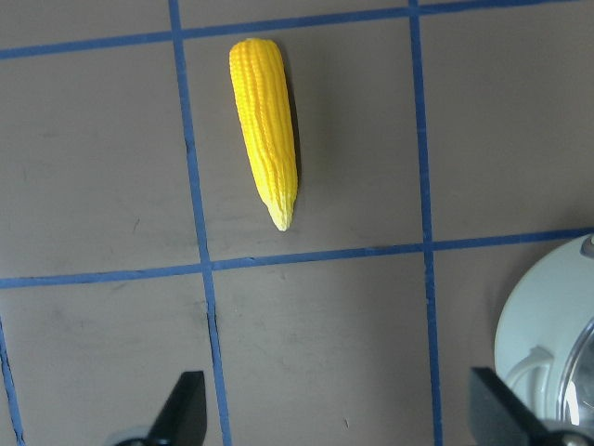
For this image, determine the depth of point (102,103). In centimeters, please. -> 44.2 cm
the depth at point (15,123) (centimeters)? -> 44.5 cm
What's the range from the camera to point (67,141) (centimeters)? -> 44.7 cm
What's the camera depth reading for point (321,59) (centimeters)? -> 43.4 cm
